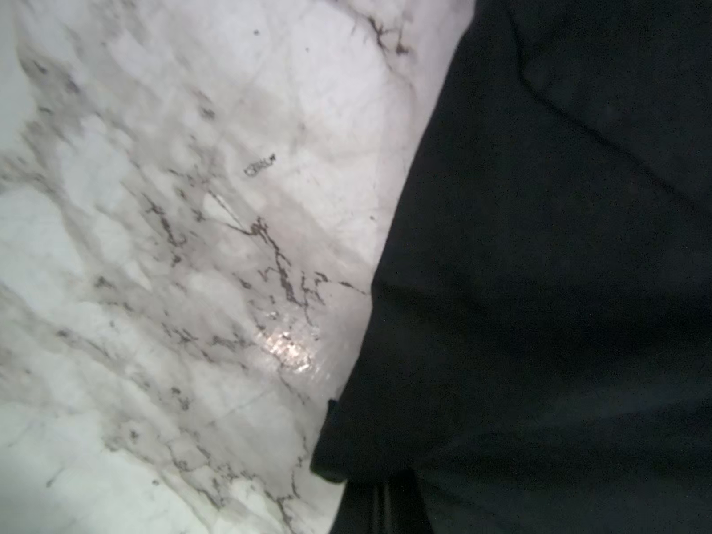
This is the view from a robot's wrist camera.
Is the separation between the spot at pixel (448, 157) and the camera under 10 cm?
yes
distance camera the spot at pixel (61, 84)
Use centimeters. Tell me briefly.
It's 9.5 cm away.
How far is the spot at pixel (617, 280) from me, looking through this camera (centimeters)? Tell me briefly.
Estimated at 7.4 cm.
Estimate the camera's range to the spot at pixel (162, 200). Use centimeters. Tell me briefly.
Around 9.5 cm.
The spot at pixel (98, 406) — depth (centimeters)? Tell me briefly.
Its depth is about 10.6 cm.
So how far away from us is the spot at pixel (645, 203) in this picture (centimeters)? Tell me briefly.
7.2 cm, roughly.
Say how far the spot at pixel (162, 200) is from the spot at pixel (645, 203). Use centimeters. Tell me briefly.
About 13.4 cm.
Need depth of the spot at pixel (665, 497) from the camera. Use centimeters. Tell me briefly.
8.0 cm from the camera.
